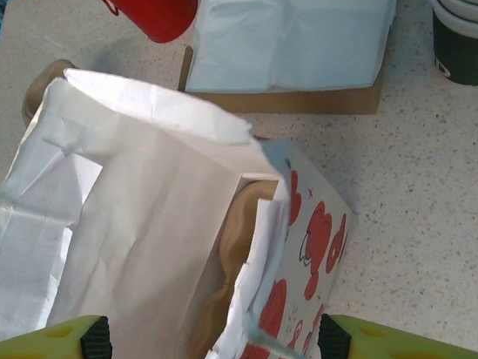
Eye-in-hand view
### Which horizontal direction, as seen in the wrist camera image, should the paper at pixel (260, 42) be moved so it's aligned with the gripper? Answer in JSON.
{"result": "left"}

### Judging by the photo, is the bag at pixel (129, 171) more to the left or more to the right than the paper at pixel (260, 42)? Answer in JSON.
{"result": "left"}

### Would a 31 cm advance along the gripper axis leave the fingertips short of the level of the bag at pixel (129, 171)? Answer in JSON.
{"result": false}

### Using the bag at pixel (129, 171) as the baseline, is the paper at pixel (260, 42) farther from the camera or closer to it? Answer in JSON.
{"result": "farther"}

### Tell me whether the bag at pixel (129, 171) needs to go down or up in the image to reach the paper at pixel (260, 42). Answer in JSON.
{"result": "up"}

